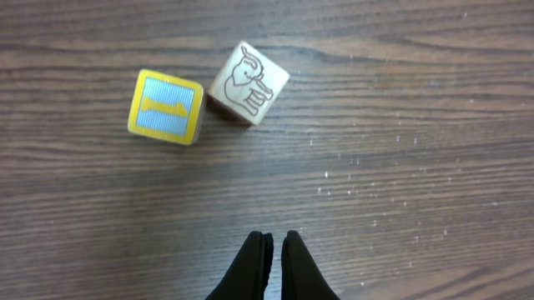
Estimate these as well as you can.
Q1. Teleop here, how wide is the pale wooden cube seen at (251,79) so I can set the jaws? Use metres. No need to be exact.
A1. The pale wooden cube seen at (251,79): about 0.03 metres.

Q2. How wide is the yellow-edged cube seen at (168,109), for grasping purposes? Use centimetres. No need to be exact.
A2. It's about 3 centimetres across.

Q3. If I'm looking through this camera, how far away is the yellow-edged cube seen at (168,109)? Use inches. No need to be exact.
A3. I'd estimate 5 inches.

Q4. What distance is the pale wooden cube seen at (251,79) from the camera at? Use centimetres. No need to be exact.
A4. The camera is 13 centimetres from the pale wooden cube seen at (251,79).

